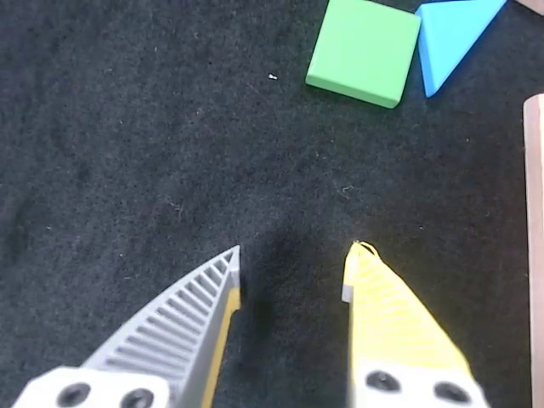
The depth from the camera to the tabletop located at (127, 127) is 14 centimeters.
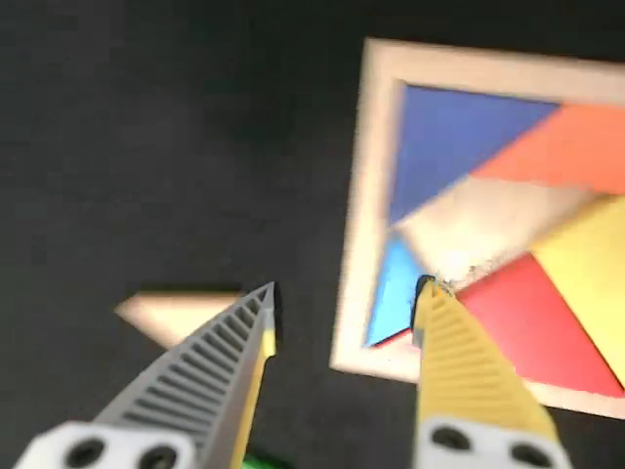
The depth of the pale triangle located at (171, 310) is 18 centimeters.
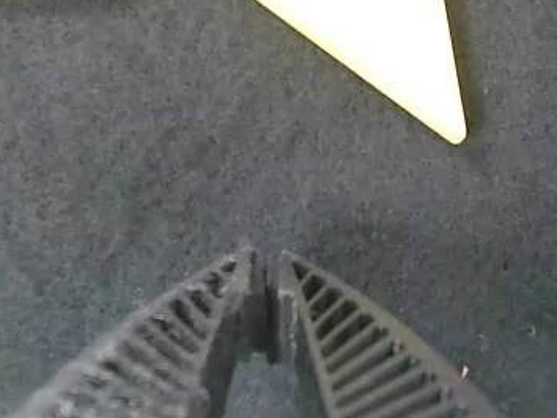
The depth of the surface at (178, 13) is 15 centimeters.
